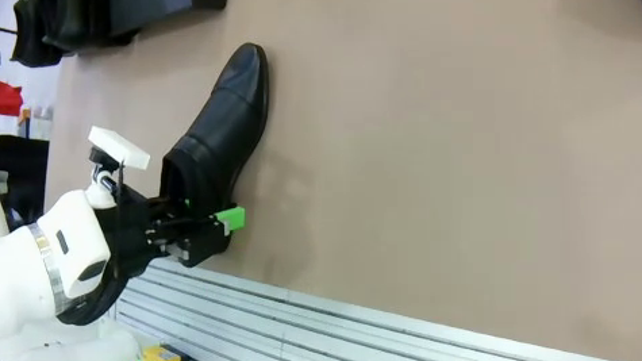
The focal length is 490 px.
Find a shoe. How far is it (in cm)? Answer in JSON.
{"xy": [202, 166], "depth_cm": 54.6}
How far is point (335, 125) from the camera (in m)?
0.524
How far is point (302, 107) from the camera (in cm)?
55.3
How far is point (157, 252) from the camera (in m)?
0.478
